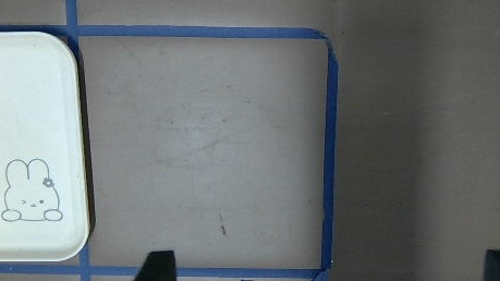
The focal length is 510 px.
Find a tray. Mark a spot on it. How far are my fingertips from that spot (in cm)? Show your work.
Where the fingertips would meet: pixel (334, 260), depth: about 16.0 cm
Tray: pixel (13, 131), depth: about 47.7 cm
Forward = object depth - fingertip depth = 47.7 - 16.0 = 31.7 cm
Right of the fingertips: about -27.9 cm
Down from the fingertips: about -0.8 cm
Straight-line distance = sqrt(forward^2 + right^2 + down^2) = sqrt(31.7^2 + (-27.9)^2 + (-0.8)^2) = 42.2 cm
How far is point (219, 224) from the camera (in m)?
0.49
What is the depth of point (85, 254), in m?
0.50
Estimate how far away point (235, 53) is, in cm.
46.6
